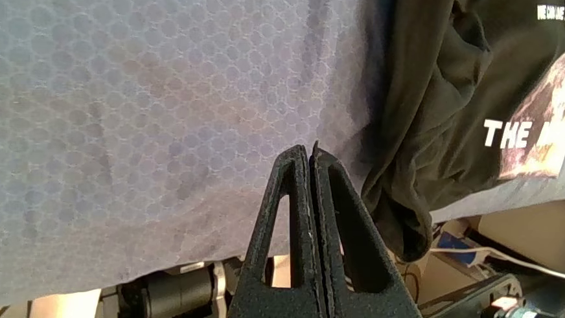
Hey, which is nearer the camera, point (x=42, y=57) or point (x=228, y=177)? point (x=42, y=57)
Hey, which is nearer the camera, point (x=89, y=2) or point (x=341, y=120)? point (x=89, y=2)
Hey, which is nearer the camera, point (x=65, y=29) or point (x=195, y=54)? point (x=65, y=29)
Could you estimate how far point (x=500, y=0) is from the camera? 28.1 centimeters
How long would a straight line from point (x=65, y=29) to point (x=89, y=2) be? 1.3 centimeters
